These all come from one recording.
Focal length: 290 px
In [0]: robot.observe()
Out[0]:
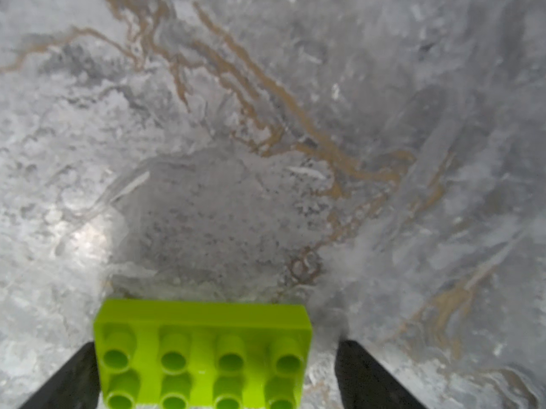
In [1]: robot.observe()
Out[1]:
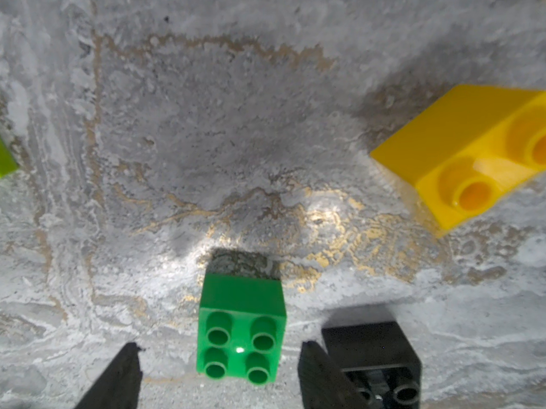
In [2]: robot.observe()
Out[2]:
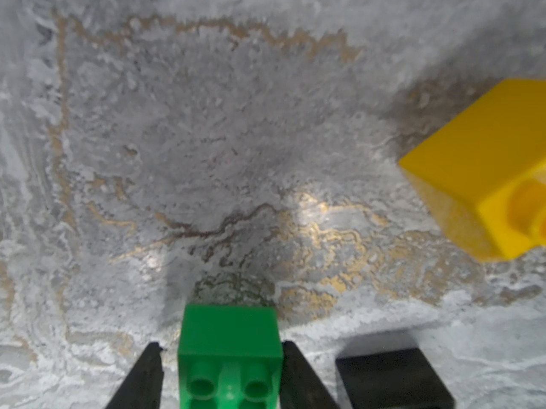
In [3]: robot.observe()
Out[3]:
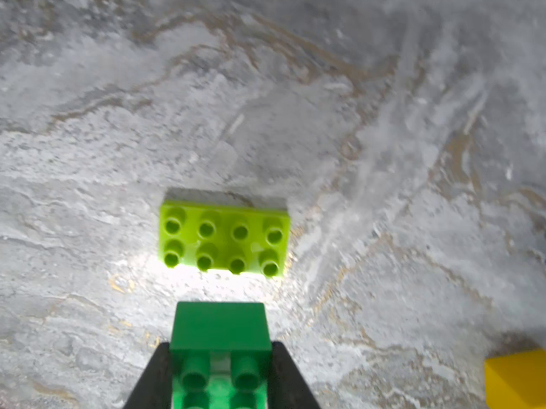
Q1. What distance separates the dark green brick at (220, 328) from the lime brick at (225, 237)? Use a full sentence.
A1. distance from the dark green brick at (220, 328) to the lime brick at (225, 237) is roughly 2.0 in

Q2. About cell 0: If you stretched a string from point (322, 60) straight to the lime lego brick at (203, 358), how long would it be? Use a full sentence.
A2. The 3D distance between point (322, 60) and the lime lego brick at (203, 358) comes to 3.2 in.

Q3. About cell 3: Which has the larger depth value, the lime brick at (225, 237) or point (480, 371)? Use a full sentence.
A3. Out of the lime brick at (225, 237) and point (480, 371), the one further from the camera is point (480, 371).

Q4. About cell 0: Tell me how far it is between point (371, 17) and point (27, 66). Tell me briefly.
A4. From point (371, 17) to point (27, 66) it is 3.2 in.

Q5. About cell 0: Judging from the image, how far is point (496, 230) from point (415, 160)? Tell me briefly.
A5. The 3D distance between point (496, 230) and point (415, 160) comes to 1.4 in.

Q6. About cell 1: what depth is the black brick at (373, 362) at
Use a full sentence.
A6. The black brick at (373, 362) appears at a camera distance of 4.7 in.

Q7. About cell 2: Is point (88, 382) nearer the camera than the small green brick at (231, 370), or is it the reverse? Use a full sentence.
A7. Comparing point (88, 382) and the small green brick at (231, 370), the smaller distance from the camera belongs to the small green brick at (231, 370).

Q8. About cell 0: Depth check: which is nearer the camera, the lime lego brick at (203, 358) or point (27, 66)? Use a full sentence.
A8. Checking the lime lego brick at (203, 358) against point (27, 66), the one with less depth is point (27, 66).

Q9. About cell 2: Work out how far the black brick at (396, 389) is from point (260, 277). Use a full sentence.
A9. In the real scene, the black brick at (396, 389) and point (260, 277) are separated by 2.3 in, point to point.

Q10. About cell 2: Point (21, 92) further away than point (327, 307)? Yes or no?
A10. no

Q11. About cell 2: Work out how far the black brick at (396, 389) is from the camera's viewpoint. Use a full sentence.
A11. The range from the camera to the black brick at (396, 389) is 4.3 in.

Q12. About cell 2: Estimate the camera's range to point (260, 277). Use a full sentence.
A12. Relative to the camera, point (260, 277) sits at a depth of 3.9 in.

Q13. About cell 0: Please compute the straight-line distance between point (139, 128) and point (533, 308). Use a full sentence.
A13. A straight line from point (139, 128) to point (533, 308) would be 5.3 in long.

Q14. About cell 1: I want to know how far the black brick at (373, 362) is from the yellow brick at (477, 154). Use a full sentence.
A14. The real-world distance between the black brick at (373, 362) and the yellow brick at (477, 154) is approximately 3.1 in.

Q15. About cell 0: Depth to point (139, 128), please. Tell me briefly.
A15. Along the camera's viewing axis, point (139, 128) is 2.7 in out.

